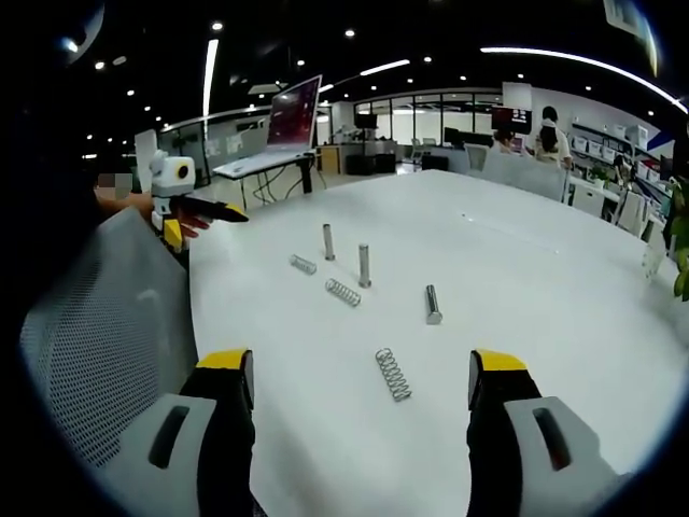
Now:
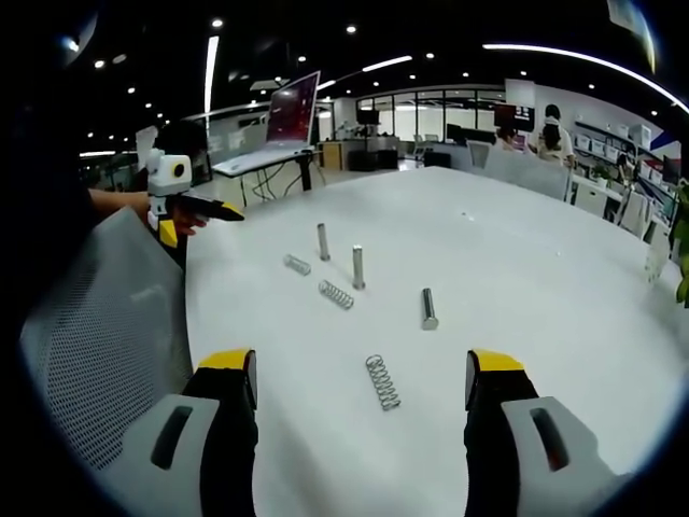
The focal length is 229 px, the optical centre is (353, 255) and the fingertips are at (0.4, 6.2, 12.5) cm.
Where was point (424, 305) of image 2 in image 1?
[428, 301]
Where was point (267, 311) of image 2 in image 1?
[274, 310]
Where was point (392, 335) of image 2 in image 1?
[399, 330]
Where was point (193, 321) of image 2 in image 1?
[198, 321]
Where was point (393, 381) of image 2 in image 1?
[403, 373]
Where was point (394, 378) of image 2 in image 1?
[403, 371]
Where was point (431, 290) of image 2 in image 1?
[434, 286]
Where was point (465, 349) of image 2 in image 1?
[468, 350]
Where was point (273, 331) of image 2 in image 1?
[278, 331]
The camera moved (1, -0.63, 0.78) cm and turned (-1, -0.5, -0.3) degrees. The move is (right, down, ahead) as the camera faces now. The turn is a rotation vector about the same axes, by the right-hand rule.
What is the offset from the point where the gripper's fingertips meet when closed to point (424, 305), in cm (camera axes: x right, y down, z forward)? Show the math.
Same point in image 1: (428, 301)
Lens distortion: small
With the camera's turn undone = (428, 301) rotated by (1, 0.5, 0.3) degrees = (430, 297)
Parallax in y = 297 - 305 = -8 px, too small to triangulate
Estimated depth ≈ 24.7 cm
Right of the camera ≈ 8.0 cm
Down from the camera ≈ 5.7 cm
From the fingertips = (right, down, depth) - fingertips = (8.0, 5.7, 24.7) - (0.4, 6.2, 12.5) = (7.6, -0.5, 12.2) cm
Between the fingers? no
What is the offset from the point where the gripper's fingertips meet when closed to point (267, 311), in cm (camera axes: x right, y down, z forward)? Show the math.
Same point in image 1: (274, 310)
Lens distortion: small
With the camera's turn undone = (274, 310) rotated by (1, 0.5, 0.3) degrees = (276, 305)
Parallax in x = 276 - 267 = 9 px, too small to triangulate
Estimated depth ≈ 26.2 cm
Right of the camera ≈ -10.6 cm
Down from the camera ≈ 7.0 cm
From the fingertips = (right, down, depth) - fingertips = (-10.6, 7.0, 26.2) - (0.4, 6.2, 12.5) = (-11.0, 0.8, 13.7) cm
Between the fingers? no
